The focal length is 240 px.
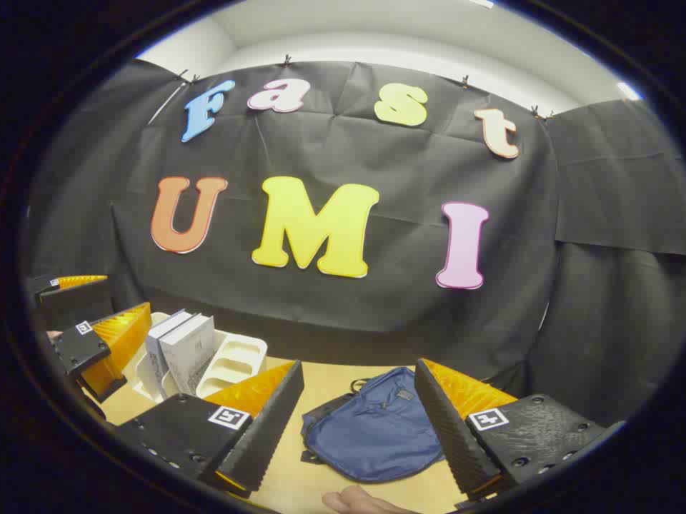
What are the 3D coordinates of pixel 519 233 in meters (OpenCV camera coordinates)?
(0.620, -0.113, 0.664)

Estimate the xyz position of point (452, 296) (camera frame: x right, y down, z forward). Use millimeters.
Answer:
(350, 137, 682)

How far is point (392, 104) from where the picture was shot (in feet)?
2.252

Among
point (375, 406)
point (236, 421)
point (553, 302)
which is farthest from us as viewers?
point (553, 302)

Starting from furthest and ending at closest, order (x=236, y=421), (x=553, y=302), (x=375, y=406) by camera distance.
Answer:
1. (x=553, y=302)
2. (x=375, y=406)
3. (x=236, y=421)

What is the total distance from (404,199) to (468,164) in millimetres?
294

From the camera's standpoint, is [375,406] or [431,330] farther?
[431,330]

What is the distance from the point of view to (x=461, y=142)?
0.672 metres

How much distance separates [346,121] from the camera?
0.693m

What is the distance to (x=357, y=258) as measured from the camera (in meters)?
0.693

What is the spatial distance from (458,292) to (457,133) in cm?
64.6

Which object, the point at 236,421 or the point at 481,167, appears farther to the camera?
the point at 481,167

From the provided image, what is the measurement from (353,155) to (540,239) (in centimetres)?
75.8

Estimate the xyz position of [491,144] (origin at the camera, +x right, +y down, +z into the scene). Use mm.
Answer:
(546, -505, 664)

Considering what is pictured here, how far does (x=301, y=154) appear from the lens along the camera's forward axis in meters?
0.698

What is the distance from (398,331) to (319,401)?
35.0 centimetres

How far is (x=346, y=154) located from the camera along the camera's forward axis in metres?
0.695

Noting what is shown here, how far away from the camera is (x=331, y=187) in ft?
2.278

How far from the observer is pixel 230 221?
2.331 feet

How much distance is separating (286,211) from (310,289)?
28.0cm

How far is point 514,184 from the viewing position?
0.658 m

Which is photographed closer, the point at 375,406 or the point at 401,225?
the point at 375,406

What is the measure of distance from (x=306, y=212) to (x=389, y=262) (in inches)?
11.90
